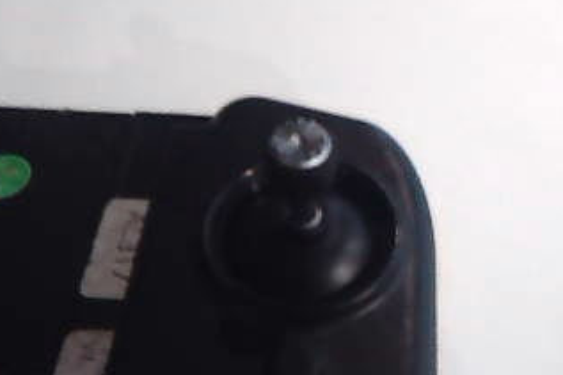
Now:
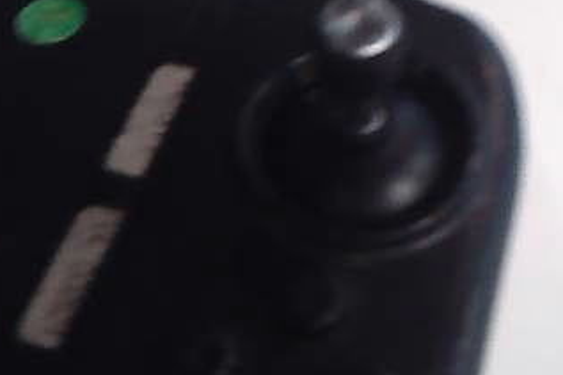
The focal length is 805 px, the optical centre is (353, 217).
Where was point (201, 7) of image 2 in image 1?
[135, 146]
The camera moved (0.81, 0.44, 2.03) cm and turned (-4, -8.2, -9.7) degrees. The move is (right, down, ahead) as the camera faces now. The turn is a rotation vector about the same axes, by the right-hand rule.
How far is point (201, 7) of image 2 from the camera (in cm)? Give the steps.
In image 1: (135, 146)
Lens distortion: small
Without the rotation = (135, 146) rotated by (4, 8.2, 9.7) degrees = (272, 66)
Shift in x = 272 - 201 = 71 px
Pixels from centre = 272 - 353 = -81 px
Depth = (focal length × move right - pixels from centre × move ahead) / shift = (805 × 0.81 - (-81) × 2.03) / 71 = (652.05 - (-164.43)) / 71 = 816.48 / 71 = 11.5 cm
